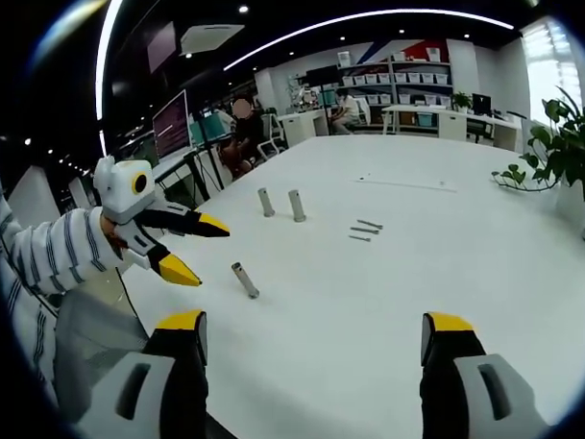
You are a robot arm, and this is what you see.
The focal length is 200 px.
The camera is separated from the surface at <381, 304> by 218 millimeters.
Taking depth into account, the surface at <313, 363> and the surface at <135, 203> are 276 millimeters apart.
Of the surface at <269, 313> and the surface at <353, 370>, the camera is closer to the surface at <353, 370>.
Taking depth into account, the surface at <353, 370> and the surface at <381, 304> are 90 millimeters apart.
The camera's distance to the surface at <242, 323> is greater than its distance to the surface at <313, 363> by 66 millimeters.
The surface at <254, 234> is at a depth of 420 millimeters.
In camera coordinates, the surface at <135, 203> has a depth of 194 millimeters.
